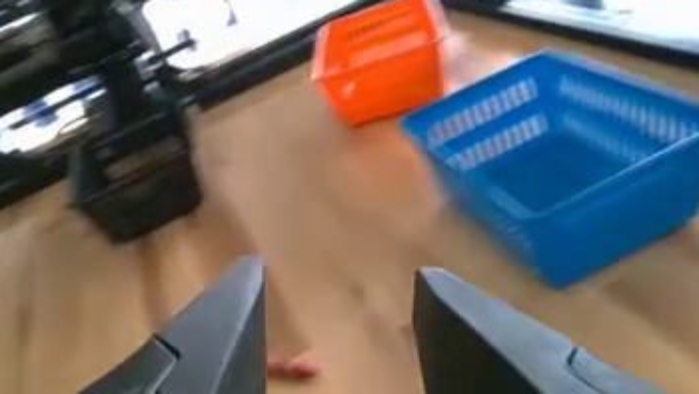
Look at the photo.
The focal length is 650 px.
the way the blue basket at 570,149 has to move sideways to be horizontally centred in the shot: left.
In this shot, the vertical image direction of the blue basket at 570,149 with respect to the orange basket at 384,75 is down.
Compared with the blue basket at 570,149, the orange basket at 384,75 sits to the left in the photo.
